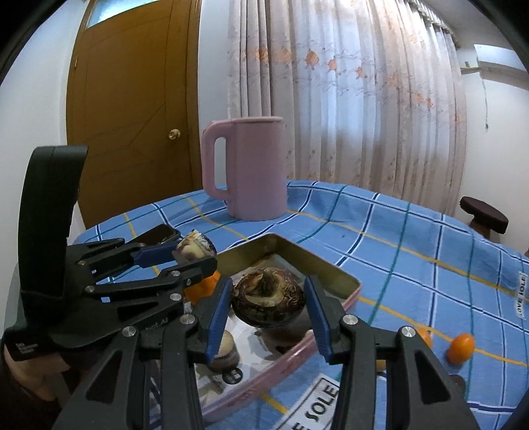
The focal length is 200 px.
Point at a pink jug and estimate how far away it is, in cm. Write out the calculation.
Pixel: (256, 170)
Endpoints: (202, 170), (285, 167)
Apparent size = √((285 − 202)² + (170 − 167)²) = 83 px
True size ≈ 16.9 cm
Distance from the camera = focal length × true size / apparent size = 200 × 16.9 / 83 = 40.7 cm
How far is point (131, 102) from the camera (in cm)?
70.2
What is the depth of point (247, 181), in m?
0.398
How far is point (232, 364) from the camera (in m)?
0.145
